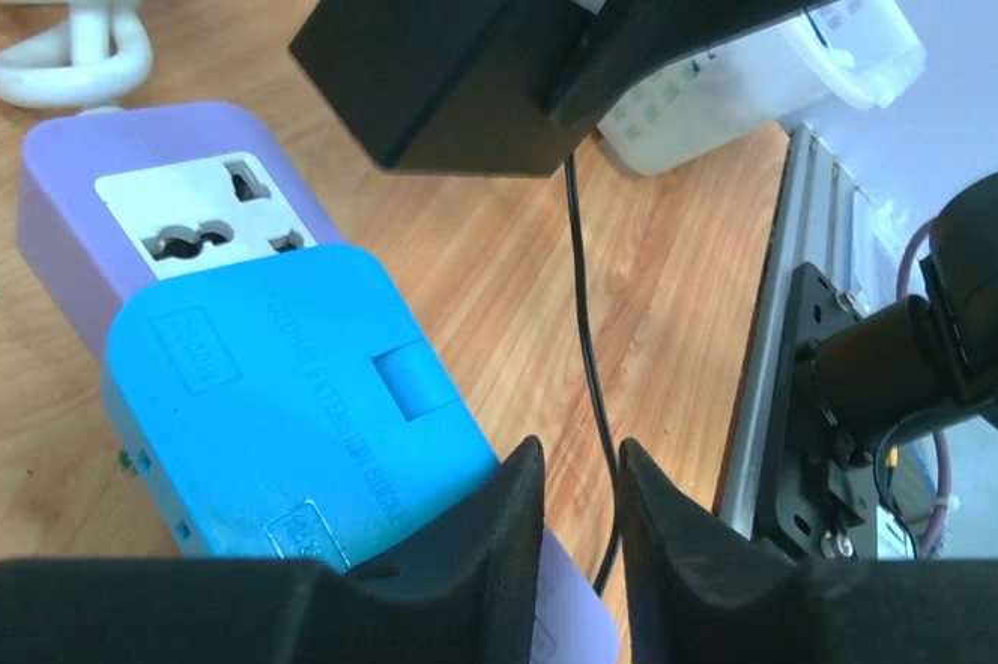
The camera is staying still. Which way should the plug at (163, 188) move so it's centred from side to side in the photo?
Right.

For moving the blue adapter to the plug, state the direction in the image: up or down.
Up.

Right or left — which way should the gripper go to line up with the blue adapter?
Left.

